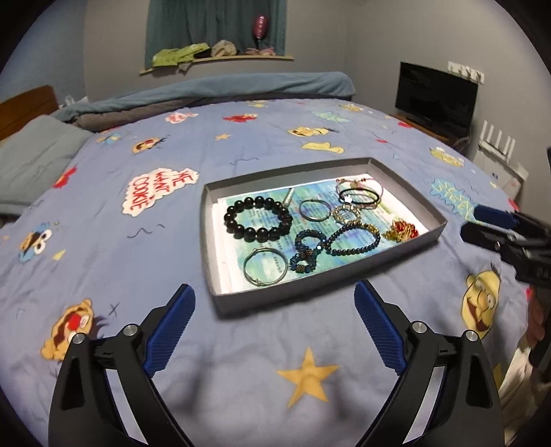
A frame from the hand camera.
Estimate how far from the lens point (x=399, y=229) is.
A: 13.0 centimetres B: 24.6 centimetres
B: 24.6 centimetres

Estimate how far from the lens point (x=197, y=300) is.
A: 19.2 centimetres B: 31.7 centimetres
A: 19.2 centimetres

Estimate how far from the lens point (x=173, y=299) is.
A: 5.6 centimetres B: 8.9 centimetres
B: 8.9 centimetres

